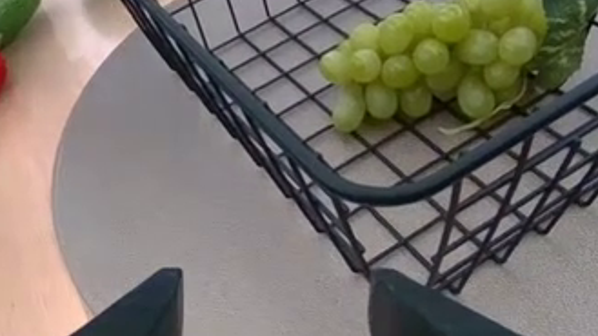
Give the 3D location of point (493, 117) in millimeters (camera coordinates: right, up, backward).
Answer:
(96, 25, -307)

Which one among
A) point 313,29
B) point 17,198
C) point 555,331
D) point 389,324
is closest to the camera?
point 389,324

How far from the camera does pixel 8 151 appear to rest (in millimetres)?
360

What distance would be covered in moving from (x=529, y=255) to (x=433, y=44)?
104mm

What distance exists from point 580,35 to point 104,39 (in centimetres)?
31.3

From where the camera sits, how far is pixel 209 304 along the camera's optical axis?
0.863ft

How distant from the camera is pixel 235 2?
1.424ft

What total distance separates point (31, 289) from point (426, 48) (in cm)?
22.8

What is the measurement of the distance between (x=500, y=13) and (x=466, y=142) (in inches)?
2.44

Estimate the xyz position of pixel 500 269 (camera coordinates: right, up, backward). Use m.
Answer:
(0.084, -0.043, -0.254)

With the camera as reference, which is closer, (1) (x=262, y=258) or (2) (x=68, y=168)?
(1) (x=262, y=258)

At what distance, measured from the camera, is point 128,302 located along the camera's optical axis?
86 millimetres

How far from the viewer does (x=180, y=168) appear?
32.6cm

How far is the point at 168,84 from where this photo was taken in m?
0.379

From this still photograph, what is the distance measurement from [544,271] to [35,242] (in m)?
0.250

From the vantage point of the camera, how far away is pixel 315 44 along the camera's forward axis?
1.279 feet

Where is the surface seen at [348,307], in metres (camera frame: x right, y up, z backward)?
(0.020, -0.060, -0.253)

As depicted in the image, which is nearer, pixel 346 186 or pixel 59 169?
pixel 346 186

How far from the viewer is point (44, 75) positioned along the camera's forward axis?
41.4 centimetres

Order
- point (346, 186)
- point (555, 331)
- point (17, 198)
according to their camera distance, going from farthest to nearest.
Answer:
point (17, 198), point (555, 331), point (346, 186)

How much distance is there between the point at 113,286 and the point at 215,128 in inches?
4.46

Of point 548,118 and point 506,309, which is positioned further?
point 506,309

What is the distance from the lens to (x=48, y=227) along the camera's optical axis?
311mm
